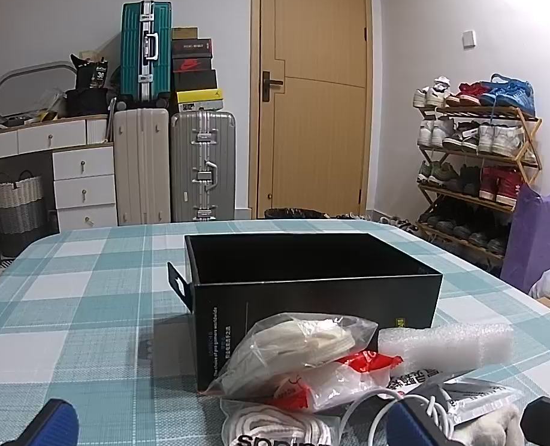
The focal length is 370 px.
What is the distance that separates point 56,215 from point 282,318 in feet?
6.90

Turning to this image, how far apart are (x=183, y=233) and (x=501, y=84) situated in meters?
1.61

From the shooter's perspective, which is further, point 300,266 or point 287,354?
point 300,266

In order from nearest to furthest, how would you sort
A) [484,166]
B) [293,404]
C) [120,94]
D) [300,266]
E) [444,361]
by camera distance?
[293,404], [444,361], [300,266], [484,166], [120,94]

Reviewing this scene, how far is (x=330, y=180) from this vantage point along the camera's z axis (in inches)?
108.35

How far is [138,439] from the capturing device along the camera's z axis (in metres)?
0.17

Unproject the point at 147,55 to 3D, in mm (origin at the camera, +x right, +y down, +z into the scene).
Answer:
(-652, -940, 1776)

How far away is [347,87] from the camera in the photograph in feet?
8.58

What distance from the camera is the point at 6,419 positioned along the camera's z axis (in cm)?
15.8

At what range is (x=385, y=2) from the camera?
2.44 m

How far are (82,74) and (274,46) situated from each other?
4.249 ft

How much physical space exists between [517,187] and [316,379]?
1.60 meters

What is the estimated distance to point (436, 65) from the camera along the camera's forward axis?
204.6 cm

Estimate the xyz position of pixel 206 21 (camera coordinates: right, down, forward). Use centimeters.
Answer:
(-41.2, -139.1, 220.7)

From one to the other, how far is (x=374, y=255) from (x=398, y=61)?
2.56m

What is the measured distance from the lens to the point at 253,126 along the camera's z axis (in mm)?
2486

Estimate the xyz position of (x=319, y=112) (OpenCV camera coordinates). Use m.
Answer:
(0.329, -0.813, 2.605)

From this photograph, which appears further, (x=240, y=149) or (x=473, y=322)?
(x=240, y=149)

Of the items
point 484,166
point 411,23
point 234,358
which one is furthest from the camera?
point 411,23

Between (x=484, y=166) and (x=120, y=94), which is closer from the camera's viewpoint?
(x=484, y=166)

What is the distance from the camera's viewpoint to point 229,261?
1.064ft

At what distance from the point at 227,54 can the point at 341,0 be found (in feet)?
3.36

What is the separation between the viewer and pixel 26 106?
1.88m
